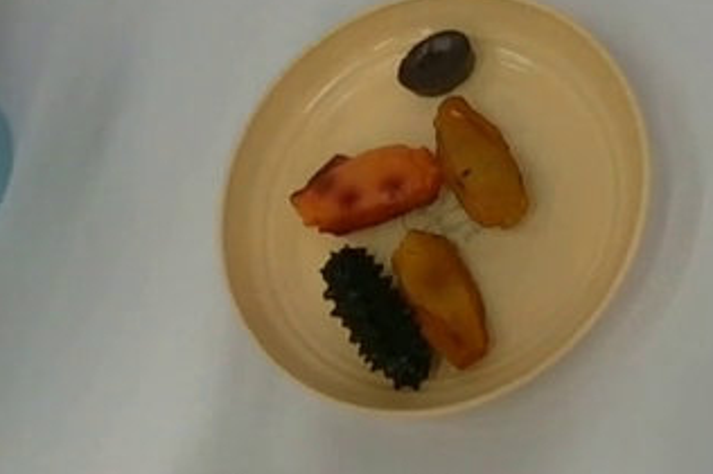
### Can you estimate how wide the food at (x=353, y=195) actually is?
3.3 centimeters.

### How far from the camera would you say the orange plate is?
39.7 centimeters.

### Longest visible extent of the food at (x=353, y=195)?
7.0 centimeters.

